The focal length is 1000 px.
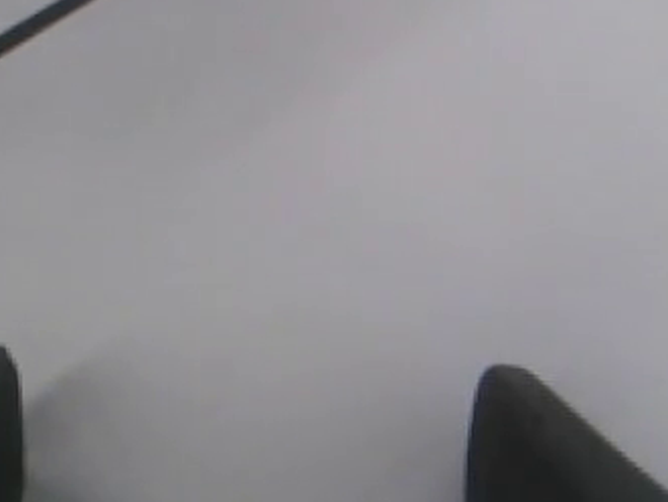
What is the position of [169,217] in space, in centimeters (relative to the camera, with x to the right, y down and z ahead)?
(-2.5, -0.5, 14.7)

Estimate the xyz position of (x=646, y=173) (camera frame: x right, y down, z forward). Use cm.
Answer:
(4.8, -1.2, 15.7)

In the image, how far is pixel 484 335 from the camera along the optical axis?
5.84 inches

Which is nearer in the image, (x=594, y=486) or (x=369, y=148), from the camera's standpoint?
(x=594, y=486)

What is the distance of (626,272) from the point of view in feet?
0.502

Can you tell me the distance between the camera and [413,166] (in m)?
0.153

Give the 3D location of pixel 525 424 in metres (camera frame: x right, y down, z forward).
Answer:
(0.020, 0.018, 0.105)

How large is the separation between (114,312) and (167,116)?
0.103ft

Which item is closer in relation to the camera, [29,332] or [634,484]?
[634,484]

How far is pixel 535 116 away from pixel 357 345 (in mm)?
46

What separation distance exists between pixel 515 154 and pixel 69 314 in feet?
0.234

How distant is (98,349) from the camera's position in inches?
5.58

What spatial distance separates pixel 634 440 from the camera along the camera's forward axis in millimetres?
147

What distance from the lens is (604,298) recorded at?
0.497 feet

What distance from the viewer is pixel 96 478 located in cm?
13.8

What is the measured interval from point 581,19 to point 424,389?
0.065 metres

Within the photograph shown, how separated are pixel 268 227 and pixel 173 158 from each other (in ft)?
0.059

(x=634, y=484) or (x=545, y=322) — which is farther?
(x=545, y=322)

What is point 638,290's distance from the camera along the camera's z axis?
15.3 centimetres

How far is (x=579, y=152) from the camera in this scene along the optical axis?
15.7cm
